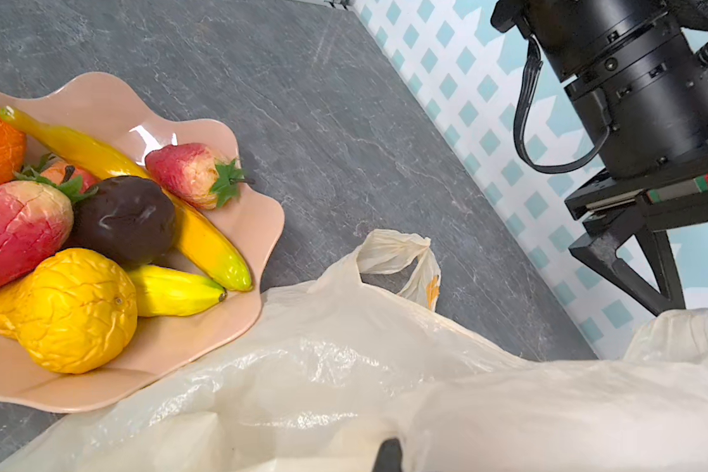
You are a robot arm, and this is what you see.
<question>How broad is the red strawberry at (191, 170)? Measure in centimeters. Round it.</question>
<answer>Probably around 4 cm.</answer>
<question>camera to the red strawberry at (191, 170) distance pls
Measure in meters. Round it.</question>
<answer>The depth is 0.33 m.</answer>
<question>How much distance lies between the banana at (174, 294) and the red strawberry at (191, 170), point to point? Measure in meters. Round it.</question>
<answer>Estimated: 0.09 m.</answer>
